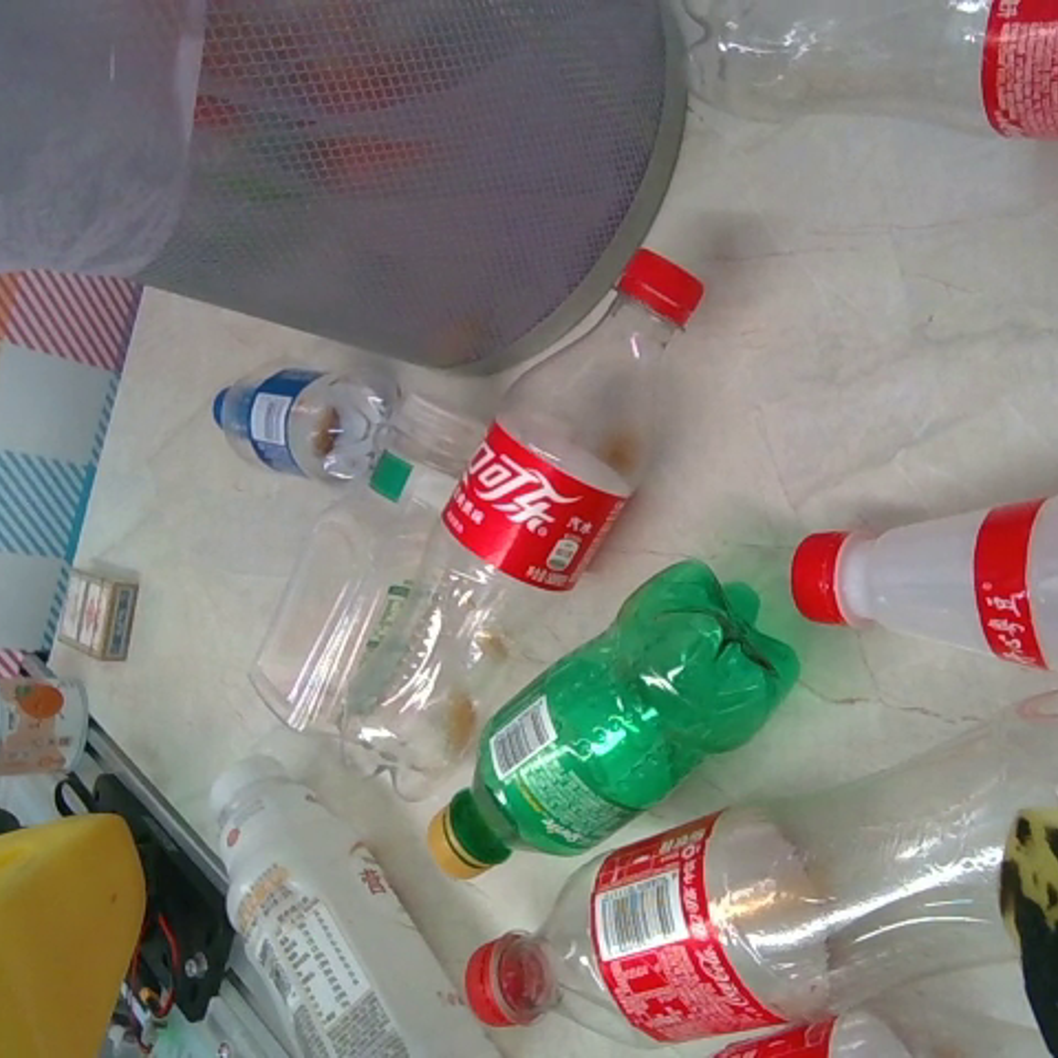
Query: in the image, relative to the red-labelled bottle seen at x=807, y=926, is the green bottle seen at x=620, y=717 left or right?
Result: left
Query: To land on the green bottle seen at x=620, y=717, should the red-labelled bottle seen at x=807, y=926 move up or down on screen?
Result: up
Query: Is the green bottle seen at x=620, y=717 less than 9.4 cm in width? Write 1 for yes and 0 for no.
Result: 1
